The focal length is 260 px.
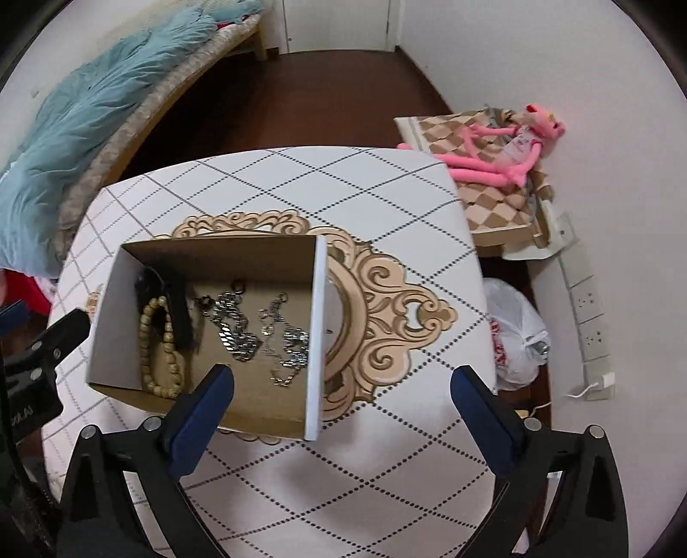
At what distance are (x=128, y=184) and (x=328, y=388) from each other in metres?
0.42

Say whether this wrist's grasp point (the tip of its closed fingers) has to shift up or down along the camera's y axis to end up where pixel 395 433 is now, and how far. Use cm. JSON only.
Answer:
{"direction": "down", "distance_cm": 7.2}

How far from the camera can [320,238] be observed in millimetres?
157

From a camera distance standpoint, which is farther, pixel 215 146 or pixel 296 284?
pixel 215 146

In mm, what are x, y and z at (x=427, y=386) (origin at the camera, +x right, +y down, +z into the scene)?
(68, 75, 193)

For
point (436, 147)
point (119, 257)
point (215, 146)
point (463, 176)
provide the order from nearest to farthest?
point (119, 257) → point (463, 176) → point (436, 147) → point (215, 146)

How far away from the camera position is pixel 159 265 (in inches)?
7.35

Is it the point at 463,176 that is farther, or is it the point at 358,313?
the point at 463,176

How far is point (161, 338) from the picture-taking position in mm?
197

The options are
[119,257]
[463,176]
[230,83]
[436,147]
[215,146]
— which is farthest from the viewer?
[230,83]

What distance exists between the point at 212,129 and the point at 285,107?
385mm

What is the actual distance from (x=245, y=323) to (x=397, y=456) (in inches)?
6.42

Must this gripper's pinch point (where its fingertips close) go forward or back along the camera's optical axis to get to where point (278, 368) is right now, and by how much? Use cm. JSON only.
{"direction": "forward", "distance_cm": 6.7}

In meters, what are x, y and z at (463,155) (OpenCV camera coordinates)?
(0.334, -0.373, 0.601)

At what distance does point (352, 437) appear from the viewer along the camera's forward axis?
178 millimetres

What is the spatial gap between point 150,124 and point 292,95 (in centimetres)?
89.4

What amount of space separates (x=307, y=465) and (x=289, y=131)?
3.906 ft

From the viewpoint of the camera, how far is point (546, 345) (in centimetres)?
45.7

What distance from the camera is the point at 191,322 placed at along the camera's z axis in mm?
208

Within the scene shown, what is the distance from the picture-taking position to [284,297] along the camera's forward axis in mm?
218

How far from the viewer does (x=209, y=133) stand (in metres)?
1.01

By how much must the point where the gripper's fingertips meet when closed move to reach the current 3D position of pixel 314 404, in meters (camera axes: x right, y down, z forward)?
(-0.015, 0.019, -0.006)

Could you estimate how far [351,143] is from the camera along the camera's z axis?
37.61 inches

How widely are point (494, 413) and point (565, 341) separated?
0.64m

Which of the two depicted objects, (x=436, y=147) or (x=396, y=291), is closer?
(x=396, y=291)

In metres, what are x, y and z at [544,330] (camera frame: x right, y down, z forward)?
(0.458, 0.088, 0.465)

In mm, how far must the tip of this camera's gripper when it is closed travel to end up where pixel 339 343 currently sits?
77
